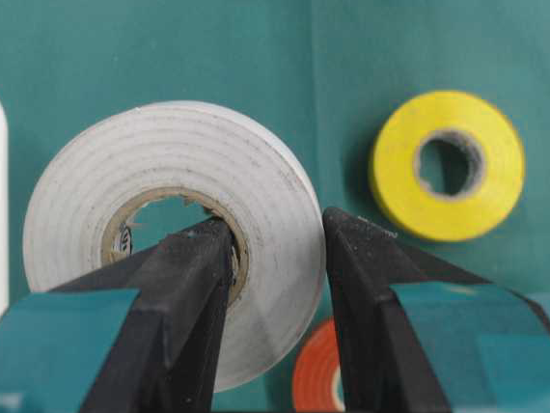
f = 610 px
Operator: How far apart, point to point, are the white tape roll near (179, 168) and point (442, 77)? [cm]
Robot: 22.4
Operator: What's the distance from my viewpoint to point (237, 233)? [cm]
Robot: 14.7
Operator: Between point (527, 30) and point (123, 251), which is at greater depth?
Robot: point (527, 30)
